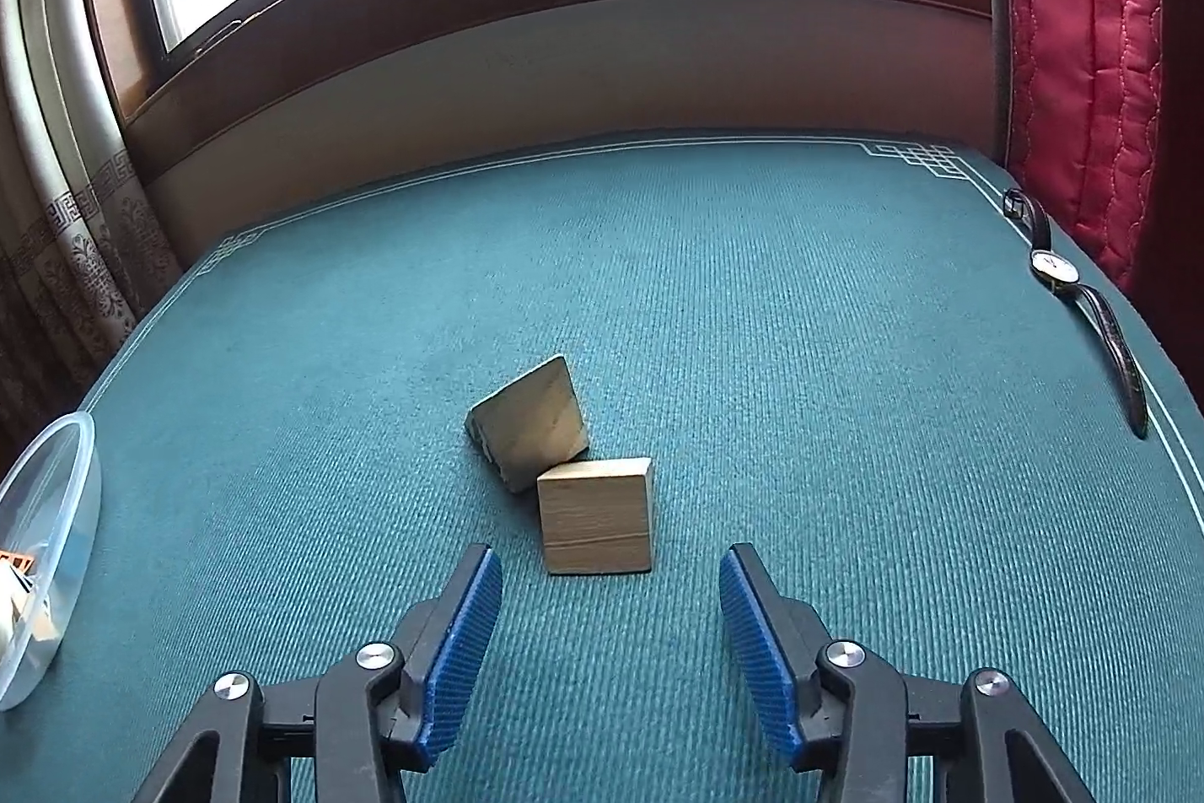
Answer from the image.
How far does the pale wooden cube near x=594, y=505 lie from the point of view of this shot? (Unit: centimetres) 13.5 cm
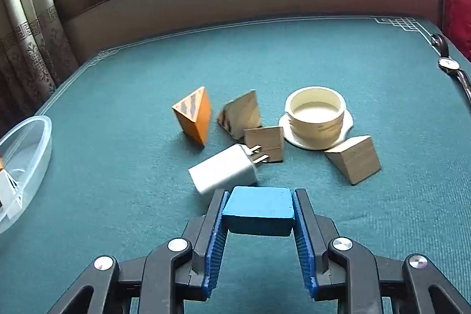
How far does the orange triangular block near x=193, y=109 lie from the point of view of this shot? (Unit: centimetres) 22.1 cm
